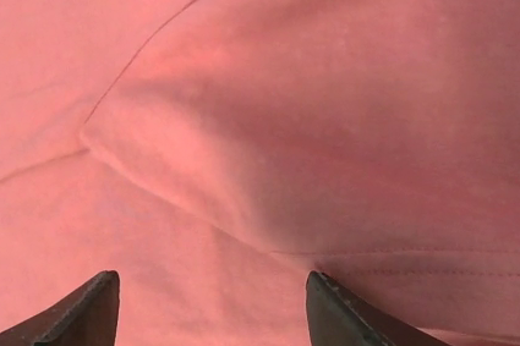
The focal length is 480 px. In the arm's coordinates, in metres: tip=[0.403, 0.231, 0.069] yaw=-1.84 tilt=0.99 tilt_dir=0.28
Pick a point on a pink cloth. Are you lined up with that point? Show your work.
Pink cloth: at (213, 113)
Where the gripper would land, going straight down: (291, 264)
Gap right in the picture ≈ -0.028 m
Gap up in the picture ≈ 0.060 m
Picture right, in the arm's axes = (cos(yaw), sin(yaw)) = (cos(-1.84), sin(-1.84)) = (-0.266, -0.964)
Picture up, in the arm's axes = (-sin(yaw), cos(yaw)) = (0.964, -0.266)
Move = gap right × picture right + gap up × picture up = -0.028 × (-0.266, -0.964) + 0.060 × (0.964, -0.266) = (0.065, 0.011) m
New position = tip + move = (0.403, 0.231) + (0.065, 0.011) = (0.468, 0.242) m
Length of the move = √(0.065² + 0.011²) = 0.066 m
Lined up (within 0.02 m)? 0.066 ≥ 0.02, so no
